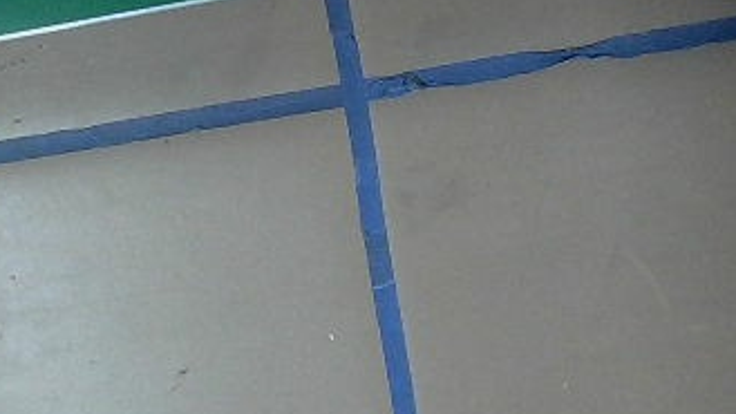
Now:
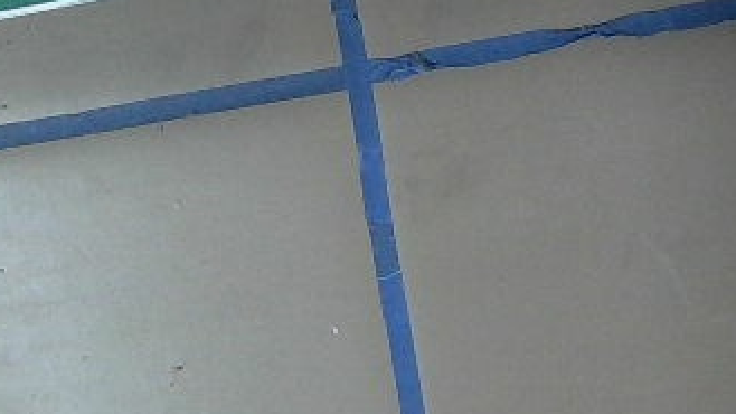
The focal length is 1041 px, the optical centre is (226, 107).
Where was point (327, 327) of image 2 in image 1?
[324, 334]
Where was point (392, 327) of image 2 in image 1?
[386, 334]
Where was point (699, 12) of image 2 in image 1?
[679, 35]
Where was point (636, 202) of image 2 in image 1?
[619, 216]
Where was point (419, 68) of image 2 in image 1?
[413, 86]
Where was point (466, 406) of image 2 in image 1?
[457, 410]
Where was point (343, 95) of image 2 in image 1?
[340, 112]
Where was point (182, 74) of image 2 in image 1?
[187, 91]
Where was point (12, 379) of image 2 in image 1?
[22, 381]
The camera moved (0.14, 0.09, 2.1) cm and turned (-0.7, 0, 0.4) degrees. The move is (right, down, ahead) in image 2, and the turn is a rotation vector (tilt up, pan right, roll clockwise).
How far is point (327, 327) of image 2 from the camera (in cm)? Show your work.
Same point in image 1: (324, 334)
Lens distortion: small
With the camera's turn undone = (324, 334) rotated by (0.7, 0, -0.4) degrees = (325, 320)
Disparity in y = 320 - 327 = -7 px, too small to triangulate
Depth ~ 43.5 cm
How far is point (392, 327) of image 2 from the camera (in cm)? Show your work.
Same point in image 1: (386, 334)
Lens distortion: small
With the camera's turn undone = (386, 334) rotated by (0.7, 0, -0.4) degrees = (387, 320)
Disparity in y = 320 - 327 = -7 px, too small to triangulate
Depth ~ 43.3 cm
